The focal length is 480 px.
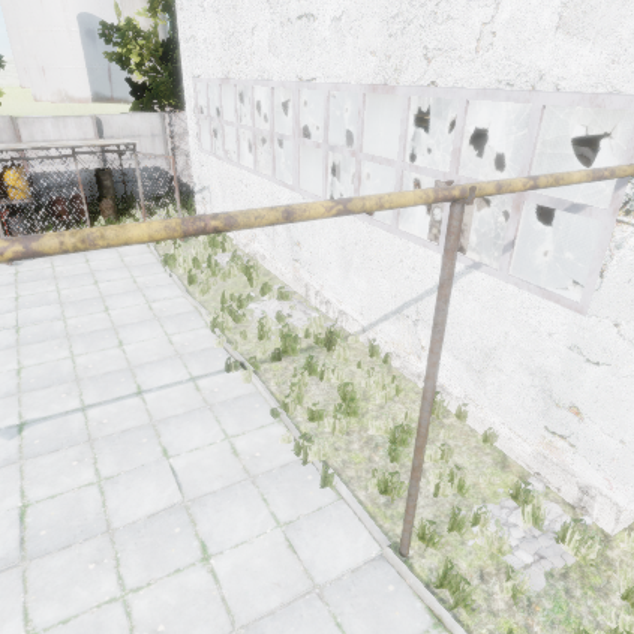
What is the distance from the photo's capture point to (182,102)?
79.7 ft

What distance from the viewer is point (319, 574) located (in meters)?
5.71

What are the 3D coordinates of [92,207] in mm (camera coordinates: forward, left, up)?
(20109, 9437, 4558)

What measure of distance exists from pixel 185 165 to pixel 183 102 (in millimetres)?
3981

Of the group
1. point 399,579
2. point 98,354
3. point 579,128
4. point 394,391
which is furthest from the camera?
point 579,128

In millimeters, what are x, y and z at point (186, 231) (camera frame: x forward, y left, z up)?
(2938, 799, 518)

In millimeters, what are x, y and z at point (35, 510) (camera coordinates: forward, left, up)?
(6489, 3890, -2675)

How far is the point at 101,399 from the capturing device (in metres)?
8.77

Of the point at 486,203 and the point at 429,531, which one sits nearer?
the point at 429,531

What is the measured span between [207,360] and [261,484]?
3.74 meters

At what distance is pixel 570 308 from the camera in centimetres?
626

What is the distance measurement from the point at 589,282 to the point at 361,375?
4.72 m

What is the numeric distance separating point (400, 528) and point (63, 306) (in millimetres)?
10140

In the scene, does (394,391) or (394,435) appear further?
(394,391)

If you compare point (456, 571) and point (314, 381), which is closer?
point (456, 571)

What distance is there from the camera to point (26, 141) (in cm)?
1939

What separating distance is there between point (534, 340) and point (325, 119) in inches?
254

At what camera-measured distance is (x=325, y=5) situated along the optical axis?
373 inches

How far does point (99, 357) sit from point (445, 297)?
8186 mm

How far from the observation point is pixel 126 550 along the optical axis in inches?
235

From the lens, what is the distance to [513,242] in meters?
6.83

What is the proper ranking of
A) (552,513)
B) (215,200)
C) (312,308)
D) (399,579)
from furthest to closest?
(215,200)
(312,308)
(552,513)
(399,579)

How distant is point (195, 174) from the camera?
63.9 ft
